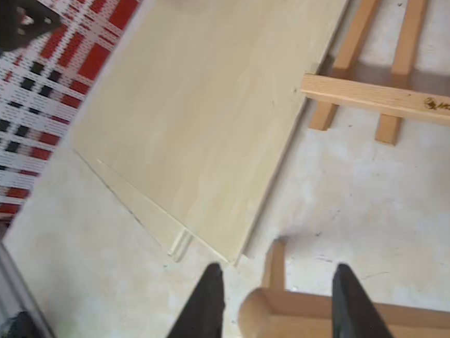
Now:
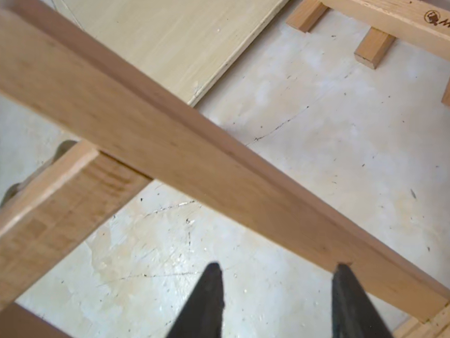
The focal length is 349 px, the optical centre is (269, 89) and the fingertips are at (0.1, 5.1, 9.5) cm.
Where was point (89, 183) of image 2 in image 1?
out of view
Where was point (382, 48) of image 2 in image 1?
[395, 129]
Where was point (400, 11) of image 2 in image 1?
[403, 103]
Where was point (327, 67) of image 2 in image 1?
[354, 155]
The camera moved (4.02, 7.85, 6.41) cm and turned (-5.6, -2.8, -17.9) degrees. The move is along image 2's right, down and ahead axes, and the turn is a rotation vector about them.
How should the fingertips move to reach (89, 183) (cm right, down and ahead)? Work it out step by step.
In image 1: out of view, so can't triangulate
Depth by eye ≈ 9.3 cm
Right of the camera ≈ -4.8 cm
Down from the camera ≈ 2.3 cm
Offset = (right, down, depth) − fingertips = (-4.8, 2.3, 9.3) − (0.1, 5.1, 9.5) = (-4.9, -2.8, -0.2) cm
Would closing now pinch that exact spot? no
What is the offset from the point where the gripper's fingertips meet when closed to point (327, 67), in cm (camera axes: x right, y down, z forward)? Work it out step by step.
In image 1: (354, 155)
Lens distortion: small, but non-square pixels can throw off triangulation
Depth by eye ≈ 32.5 cm
Right of the camera = (x − centre x) × depth / focal length = (327 − 269) × 32.5 / 349 = 5.4 cm
Down from the camera = (y − centre y) × depth / focal length = (67 − 89) × 32.5 / 349 = -2.0 cm
Offset = (right, down, depth) − fingertips = (5.4, -2.0, 32.5) − (0.1, 5.1, 9.5) = (5.3, -7.1, 23.0) cm
Would closing now pinch that exact spot? no
